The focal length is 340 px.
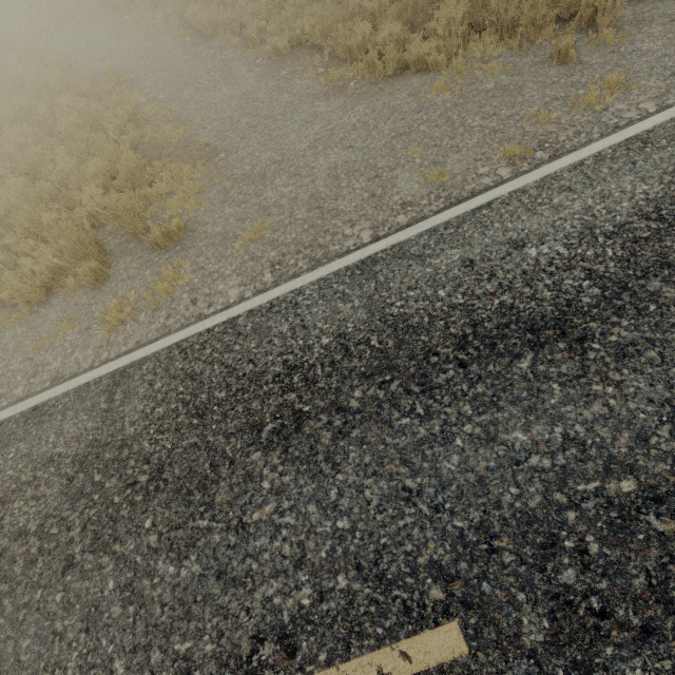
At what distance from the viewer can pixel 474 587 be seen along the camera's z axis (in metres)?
2.35

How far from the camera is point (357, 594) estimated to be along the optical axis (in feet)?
8.23

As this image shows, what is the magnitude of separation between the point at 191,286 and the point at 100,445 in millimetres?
2382

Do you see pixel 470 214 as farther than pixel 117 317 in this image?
No

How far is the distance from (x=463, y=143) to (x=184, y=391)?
514cm

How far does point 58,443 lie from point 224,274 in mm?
2893

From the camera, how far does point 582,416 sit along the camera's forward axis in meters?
2.68

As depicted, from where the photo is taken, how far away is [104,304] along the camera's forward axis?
17.6ft

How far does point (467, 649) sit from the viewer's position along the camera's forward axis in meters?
2.21

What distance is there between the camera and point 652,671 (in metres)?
1.97

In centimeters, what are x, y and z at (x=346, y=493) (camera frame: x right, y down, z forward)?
(8, 132, 287)

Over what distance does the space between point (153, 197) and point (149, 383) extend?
4412 millimetres

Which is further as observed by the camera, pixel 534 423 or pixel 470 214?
pixel 470 214

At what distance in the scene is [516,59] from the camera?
562 cm

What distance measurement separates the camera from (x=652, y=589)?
2.13m

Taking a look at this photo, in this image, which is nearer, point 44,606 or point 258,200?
point 44,606

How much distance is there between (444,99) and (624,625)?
22.1 ft

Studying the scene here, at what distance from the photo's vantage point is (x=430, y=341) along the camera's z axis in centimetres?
336

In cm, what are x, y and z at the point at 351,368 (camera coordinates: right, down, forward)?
(15, 32, 345)

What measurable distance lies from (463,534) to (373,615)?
86cm

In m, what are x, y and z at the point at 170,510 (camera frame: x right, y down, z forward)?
(-1.59, 1.65, 3.20)

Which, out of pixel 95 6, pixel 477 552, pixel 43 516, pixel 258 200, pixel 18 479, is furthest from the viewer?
pixel 95 6

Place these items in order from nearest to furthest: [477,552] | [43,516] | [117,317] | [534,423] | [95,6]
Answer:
1. [477,552]
2. [534,423]
3. [43,516]
4. [117,317]
5. [95,6]
